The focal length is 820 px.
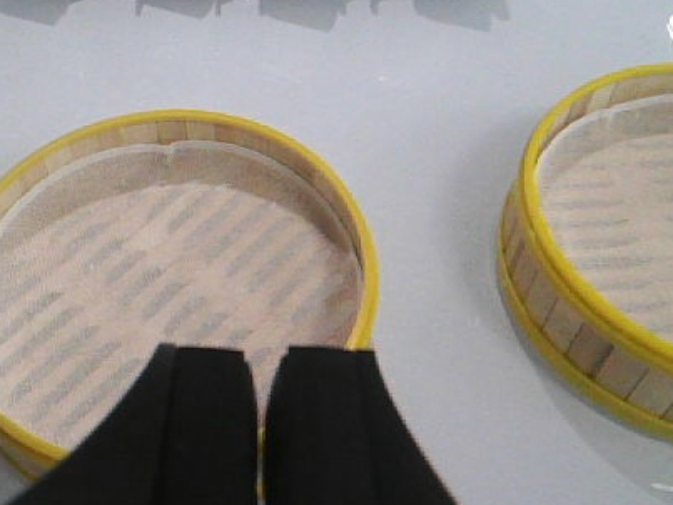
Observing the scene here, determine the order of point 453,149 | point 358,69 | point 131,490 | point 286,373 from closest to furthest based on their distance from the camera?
point 131,490 < point 286,373 < point 453,149 < point 358,69

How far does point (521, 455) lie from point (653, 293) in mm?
112

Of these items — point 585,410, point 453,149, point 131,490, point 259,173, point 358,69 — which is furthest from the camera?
point 358,69

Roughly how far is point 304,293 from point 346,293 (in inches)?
0.93

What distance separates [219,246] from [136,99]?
16.0 cm

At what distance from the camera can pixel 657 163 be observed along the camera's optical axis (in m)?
0.51

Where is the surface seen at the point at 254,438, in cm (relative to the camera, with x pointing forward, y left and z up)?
(9.4, 0.9, -2.1)

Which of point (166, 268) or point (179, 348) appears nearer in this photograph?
point (179, 348)

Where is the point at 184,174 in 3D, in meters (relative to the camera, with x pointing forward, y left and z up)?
(0.492, 0.093, 0.047)

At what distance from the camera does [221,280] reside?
455 millimetres

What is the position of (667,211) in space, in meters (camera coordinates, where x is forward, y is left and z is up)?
(0.489, -0.187, 0.024)

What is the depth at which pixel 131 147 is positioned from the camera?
1.586ft

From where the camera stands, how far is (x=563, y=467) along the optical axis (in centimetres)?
43.1

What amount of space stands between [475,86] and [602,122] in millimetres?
104

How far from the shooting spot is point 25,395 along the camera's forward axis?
410mm

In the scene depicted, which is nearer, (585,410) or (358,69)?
(585,410)

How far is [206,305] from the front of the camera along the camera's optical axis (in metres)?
0.45

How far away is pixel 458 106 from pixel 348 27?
0.11 m

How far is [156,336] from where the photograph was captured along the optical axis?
1.424 ft

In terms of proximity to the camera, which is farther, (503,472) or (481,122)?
(481,122)

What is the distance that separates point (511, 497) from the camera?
42.0 centimetres

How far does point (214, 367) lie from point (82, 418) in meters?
0.33

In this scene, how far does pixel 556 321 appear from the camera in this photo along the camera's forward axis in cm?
43.8
